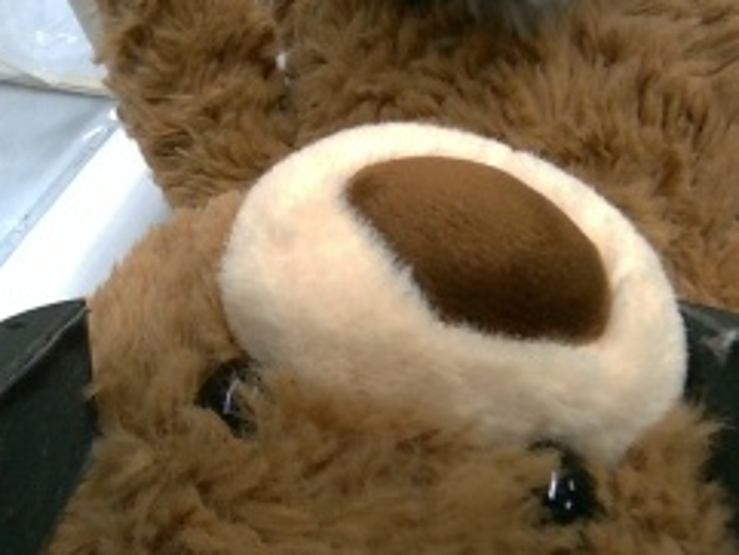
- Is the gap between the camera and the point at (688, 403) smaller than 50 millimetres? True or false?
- False
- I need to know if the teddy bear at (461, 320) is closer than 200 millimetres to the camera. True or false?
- True
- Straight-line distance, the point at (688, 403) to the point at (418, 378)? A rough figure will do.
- ~36 millimetres
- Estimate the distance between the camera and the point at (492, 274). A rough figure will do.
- ~85 millimetres
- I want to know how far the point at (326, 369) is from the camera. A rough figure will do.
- ~85 millimetres
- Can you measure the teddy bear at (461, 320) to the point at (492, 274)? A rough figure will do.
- ~7 millimetres
